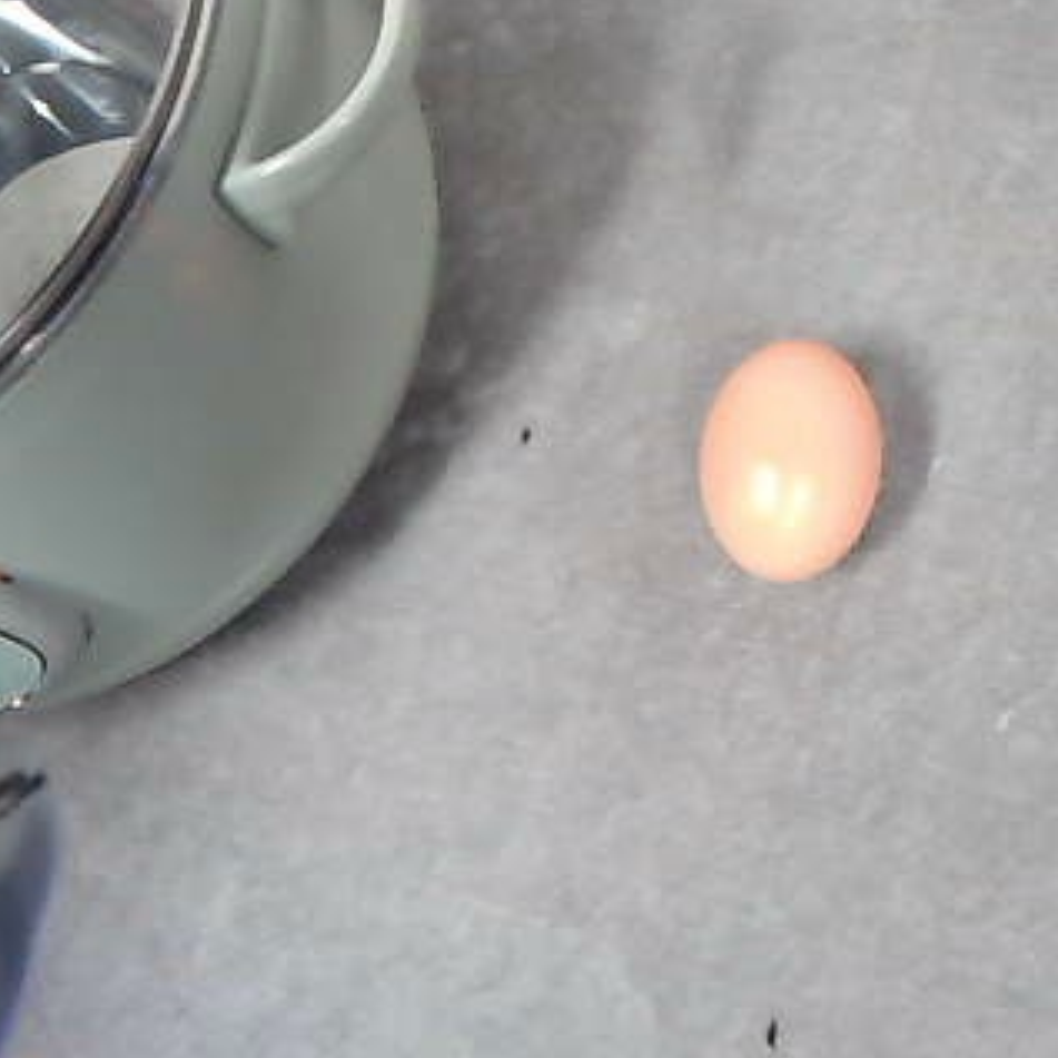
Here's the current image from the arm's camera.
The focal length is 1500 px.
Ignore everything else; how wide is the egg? 0.042 meters
